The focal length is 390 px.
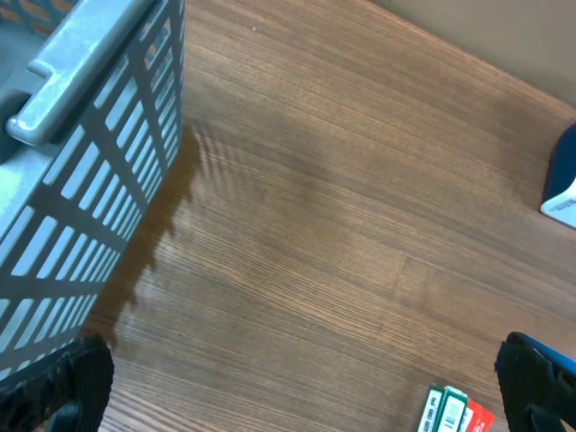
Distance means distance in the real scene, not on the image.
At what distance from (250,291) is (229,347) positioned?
0.179ft

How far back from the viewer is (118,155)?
204 millimetres

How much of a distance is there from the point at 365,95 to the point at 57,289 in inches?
14.31

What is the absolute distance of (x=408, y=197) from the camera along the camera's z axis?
42.4cm

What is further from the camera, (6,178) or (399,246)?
(399,246)

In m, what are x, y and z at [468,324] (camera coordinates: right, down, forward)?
(0.192, 0.115, 0.402)

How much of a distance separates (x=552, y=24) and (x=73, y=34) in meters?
0.483

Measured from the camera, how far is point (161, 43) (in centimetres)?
20.2

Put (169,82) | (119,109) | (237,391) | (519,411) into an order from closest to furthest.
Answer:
(519,411), (119,109), (169,82), (237,391)

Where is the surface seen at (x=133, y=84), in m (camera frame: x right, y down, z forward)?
(-0.071, -0.061, 0.184)

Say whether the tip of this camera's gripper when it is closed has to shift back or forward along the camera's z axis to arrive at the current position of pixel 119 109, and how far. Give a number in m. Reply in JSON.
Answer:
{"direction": "forward", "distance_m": 0.089}

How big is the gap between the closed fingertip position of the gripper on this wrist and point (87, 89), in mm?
97

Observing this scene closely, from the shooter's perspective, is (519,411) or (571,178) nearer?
(519,411)

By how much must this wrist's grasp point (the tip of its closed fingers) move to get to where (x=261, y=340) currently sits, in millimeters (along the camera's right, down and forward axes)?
(-29, 83, 274)

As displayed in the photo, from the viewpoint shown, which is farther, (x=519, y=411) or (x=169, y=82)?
(x=169, y=82)

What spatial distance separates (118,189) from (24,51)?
9.26 inches

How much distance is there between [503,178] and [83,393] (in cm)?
47.7

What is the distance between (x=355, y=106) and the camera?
17.32 inches

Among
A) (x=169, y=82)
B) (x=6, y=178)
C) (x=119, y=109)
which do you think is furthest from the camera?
(x=169, y=82)

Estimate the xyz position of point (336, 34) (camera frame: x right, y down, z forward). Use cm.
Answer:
(5.8, -21.5, 45.8)

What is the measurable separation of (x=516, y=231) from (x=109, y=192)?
0.422 meters

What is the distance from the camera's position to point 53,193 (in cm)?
15.1

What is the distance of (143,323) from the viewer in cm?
35.8

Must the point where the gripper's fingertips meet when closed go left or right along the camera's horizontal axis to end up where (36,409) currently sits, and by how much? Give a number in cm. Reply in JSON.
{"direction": "left", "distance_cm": 5.0}

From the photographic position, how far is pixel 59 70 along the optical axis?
0.368 feet

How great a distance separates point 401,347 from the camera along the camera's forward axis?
0.387 metres

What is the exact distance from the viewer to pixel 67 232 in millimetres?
184
